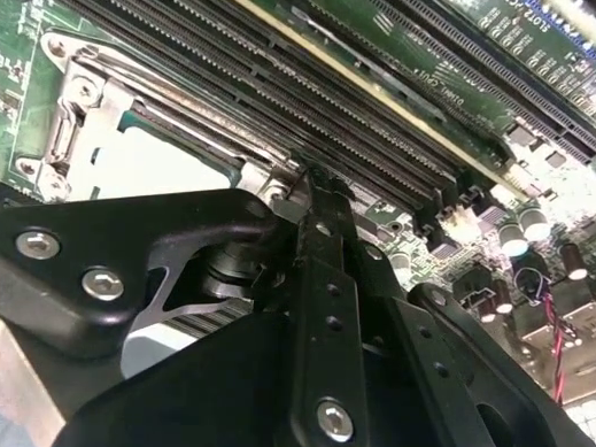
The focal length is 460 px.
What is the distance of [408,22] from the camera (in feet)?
0.362

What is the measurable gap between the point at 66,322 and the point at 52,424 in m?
0.014

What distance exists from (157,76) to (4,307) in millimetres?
90

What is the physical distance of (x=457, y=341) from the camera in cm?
10.4

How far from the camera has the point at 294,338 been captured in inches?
3.00

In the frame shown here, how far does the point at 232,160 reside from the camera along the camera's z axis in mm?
152

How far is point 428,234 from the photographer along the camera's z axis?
0.151 m

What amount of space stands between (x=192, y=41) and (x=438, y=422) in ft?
0.367

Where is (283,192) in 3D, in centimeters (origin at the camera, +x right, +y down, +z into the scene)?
(-0.5, -1.0, 15.5)

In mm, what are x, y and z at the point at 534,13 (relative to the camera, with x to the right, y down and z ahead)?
(60, -53, 115)

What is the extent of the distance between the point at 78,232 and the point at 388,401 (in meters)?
0.060

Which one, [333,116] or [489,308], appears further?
[489,308]

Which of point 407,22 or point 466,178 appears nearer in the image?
point 407,22

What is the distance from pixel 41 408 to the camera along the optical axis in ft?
0.205

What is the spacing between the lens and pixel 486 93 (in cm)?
13.1

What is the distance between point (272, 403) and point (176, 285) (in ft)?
0.148

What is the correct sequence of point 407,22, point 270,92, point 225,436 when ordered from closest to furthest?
point 225,436 < point 407,22 < point 270,92

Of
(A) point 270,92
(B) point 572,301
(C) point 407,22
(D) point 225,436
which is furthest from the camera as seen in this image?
(B) point 572,301

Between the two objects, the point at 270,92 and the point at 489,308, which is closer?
the point at 270,92

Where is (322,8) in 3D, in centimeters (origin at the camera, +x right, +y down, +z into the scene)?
(0.6, -5.7, 12.0)

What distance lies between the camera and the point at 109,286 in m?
0.069

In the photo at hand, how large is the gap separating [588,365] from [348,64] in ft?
0.457

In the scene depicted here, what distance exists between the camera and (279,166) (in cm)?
15.3
